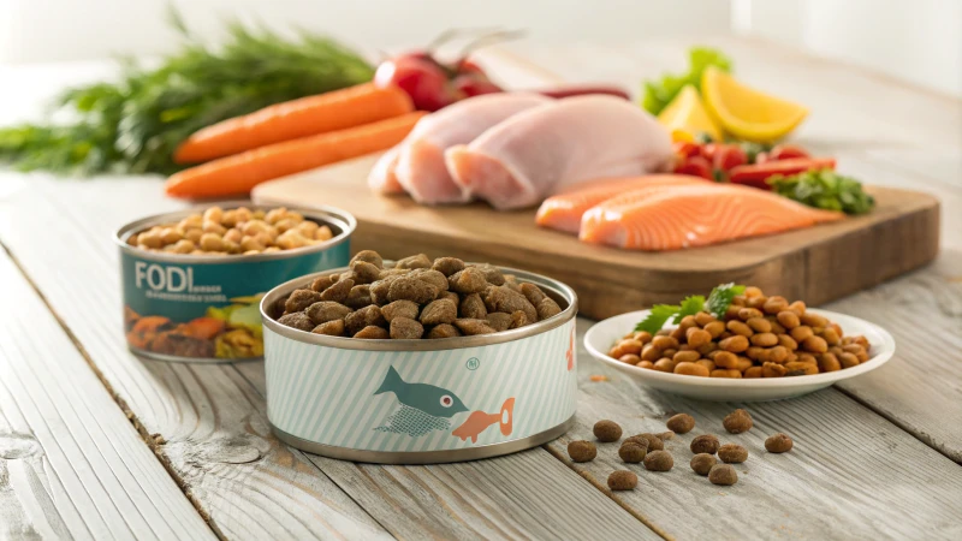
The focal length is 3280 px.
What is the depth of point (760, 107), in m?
1.77
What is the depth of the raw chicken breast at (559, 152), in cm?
152.2
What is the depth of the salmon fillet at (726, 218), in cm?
145.3
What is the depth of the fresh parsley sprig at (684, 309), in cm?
134.6
